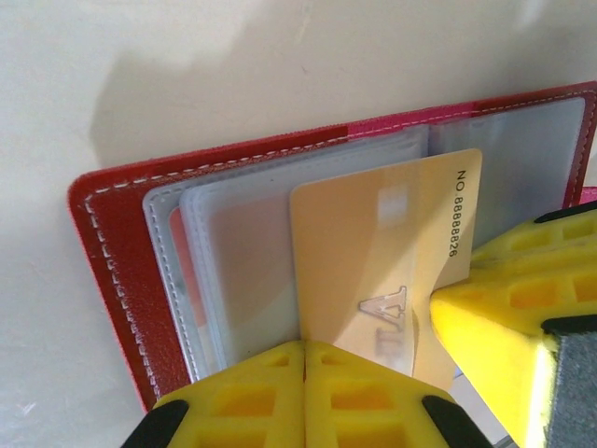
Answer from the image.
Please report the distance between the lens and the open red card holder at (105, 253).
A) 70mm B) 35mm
A
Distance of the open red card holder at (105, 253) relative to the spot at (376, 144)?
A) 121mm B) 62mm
B
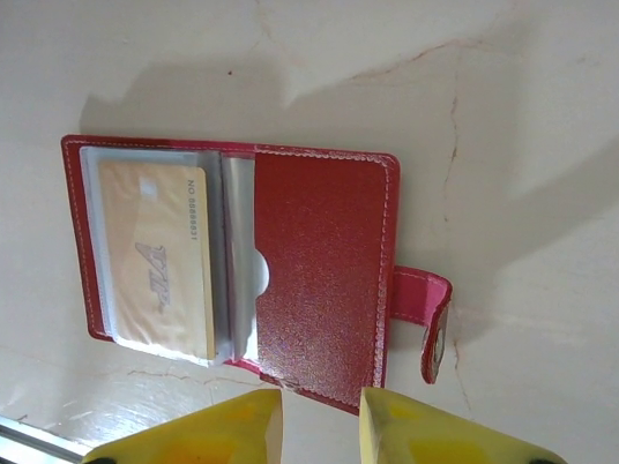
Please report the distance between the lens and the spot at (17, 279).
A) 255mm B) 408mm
A
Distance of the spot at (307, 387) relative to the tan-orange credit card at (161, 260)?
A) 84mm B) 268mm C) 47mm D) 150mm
A
